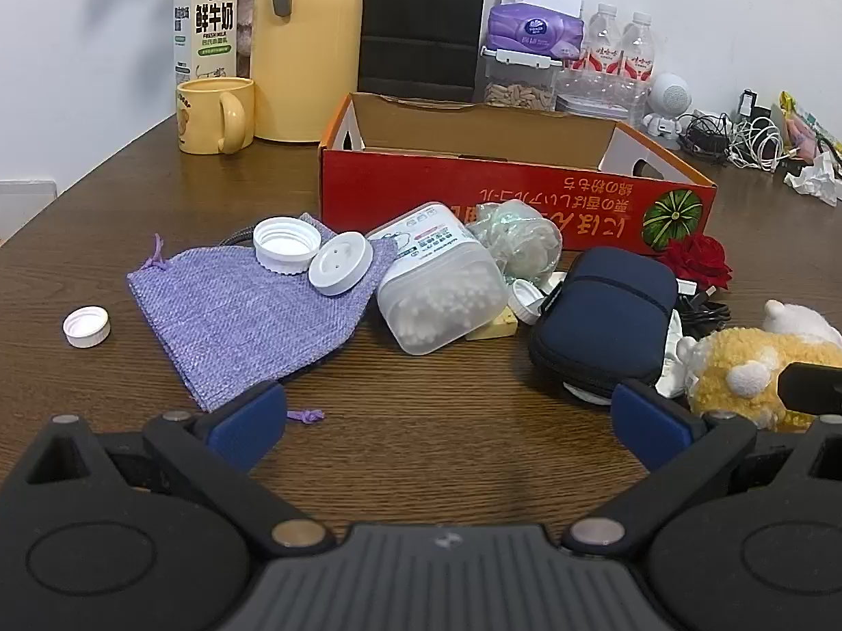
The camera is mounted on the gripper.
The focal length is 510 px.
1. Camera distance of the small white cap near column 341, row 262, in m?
Maybe 0.281 m.
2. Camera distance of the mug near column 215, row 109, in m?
Maybe 0.506 m.
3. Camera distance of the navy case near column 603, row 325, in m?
Maybe 0.252 m.
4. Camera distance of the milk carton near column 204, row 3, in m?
Maybe 0.556 m.
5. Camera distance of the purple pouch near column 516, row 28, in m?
Maybe 0.661 m.
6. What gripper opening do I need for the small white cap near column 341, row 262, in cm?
About 4.0 cm across.
